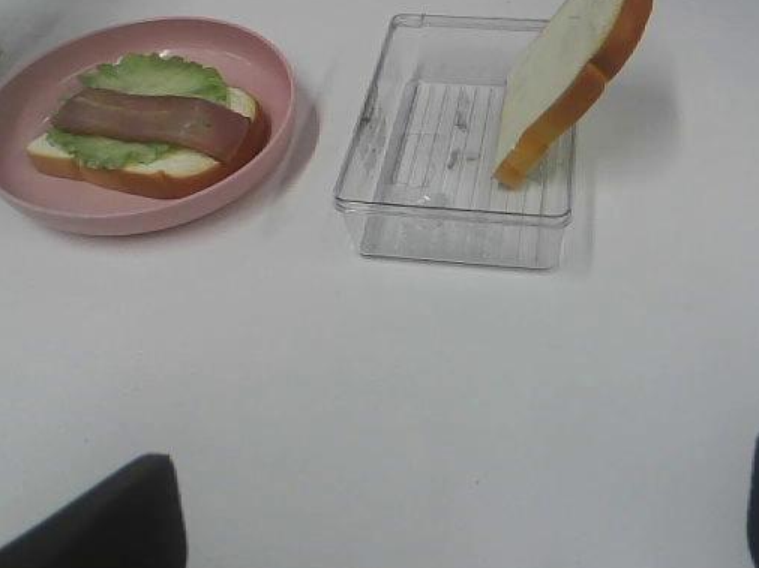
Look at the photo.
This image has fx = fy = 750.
Query: Can you tell me the distance from the gripper's fingers to the plate at (69, 206), in centimetres?
Result: 43.7 centimeters from the fingertips.
Query: How would you describe where the bacon at (192, 123) is, relative to the fingers, on all three gripper axes, in centimetres?
Result: That's 15.4 centimeters to the left, 0.7 centimeters up and 37.7 centimeters forward.
Query: Robot, how far forward along the gripper's pointing direction is the bread slice at (560, 75) from your fingertips, in centimetres?
Result: Roughly 34.6 centimeters ahead of the tips.
Query: Measure how far the bread slice at (560, 75) sits above or below the gripper's centerline in the wrist view. (in centimetres)
Result: Target offset 3.8 centimeters up.
Query: How far apart sideways are the gripper tips and the bread slice at (560, 75), and in what direction, in centimetres?
Result: My estimate is 6.8 centimeters to the right.
